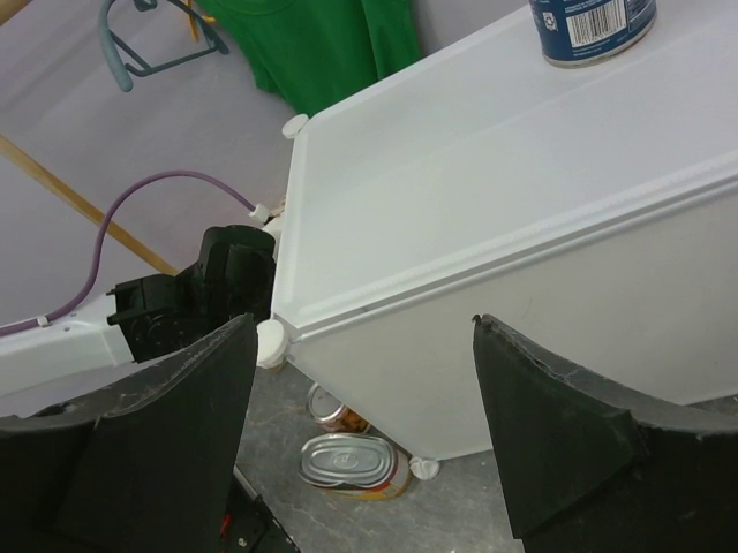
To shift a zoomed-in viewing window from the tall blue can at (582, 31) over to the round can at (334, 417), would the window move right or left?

left

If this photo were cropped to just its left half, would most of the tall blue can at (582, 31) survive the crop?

no

